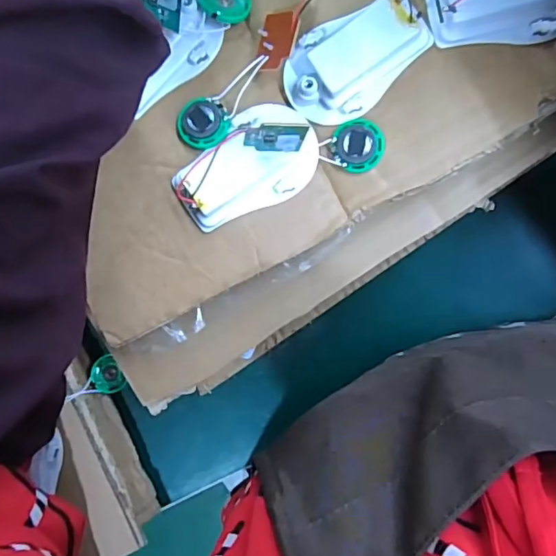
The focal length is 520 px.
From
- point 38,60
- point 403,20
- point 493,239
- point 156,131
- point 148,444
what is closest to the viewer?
point 38,60

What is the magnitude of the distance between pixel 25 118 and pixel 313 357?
26.7cm

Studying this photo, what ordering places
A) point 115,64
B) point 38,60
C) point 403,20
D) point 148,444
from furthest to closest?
1. point 148,444
2. point 403,20
3. point 115,64
4. point 38,60

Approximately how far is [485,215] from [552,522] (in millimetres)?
228

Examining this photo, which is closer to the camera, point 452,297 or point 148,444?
point 452,297

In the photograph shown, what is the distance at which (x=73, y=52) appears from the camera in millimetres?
175

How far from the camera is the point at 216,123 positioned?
276mm

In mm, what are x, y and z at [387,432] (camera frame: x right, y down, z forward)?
(48, 67, 231)

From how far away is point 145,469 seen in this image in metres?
0.411

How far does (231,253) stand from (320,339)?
0.419 ft

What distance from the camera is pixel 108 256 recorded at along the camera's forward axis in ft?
0.970

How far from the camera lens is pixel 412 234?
302 millimetres

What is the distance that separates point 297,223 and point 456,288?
0.494 feet

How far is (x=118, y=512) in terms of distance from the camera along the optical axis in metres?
0.386

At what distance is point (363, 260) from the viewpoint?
0.306m

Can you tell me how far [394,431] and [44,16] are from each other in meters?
0.206

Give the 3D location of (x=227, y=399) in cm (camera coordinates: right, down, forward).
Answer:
(-3.8, 9.0, 39.9)

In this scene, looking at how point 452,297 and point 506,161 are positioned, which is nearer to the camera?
point 506,161

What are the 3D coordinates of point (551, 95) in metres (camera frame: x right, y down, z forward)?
(0.143, -0.095, 0.260)

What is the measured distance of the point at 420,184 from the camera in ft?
0.898

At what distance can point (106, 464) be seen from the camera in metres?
0.387

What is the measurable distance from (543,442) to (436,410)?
46 mm

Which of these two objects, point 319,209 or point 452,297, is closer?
point 319,209
